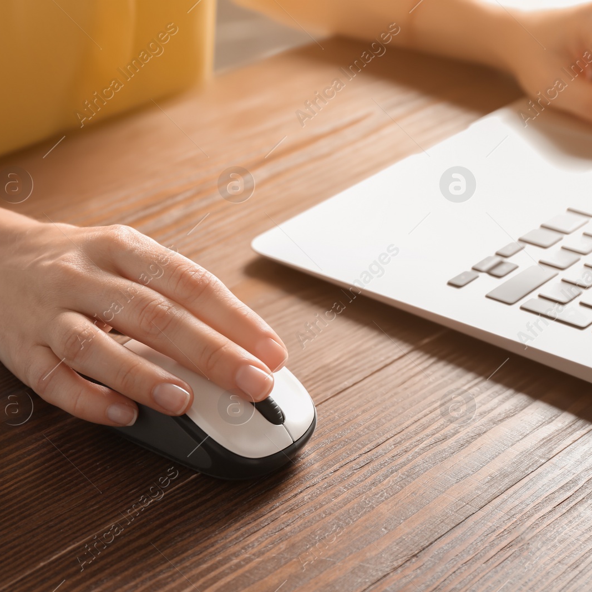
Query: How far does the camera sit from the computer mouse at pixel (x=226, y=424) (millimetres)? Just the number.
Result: 436
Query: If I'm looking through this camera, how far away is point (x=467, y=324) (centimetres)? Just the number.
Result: 49.3
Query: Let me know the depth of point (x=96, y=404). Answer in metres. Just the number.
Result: 0.455
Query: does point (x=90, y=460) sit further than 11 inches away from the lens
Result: yes
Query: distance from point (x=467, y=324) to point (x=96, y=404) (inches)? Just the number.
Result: 6.9
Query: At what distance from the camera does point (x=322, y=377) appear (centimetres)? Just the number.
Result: 49.4
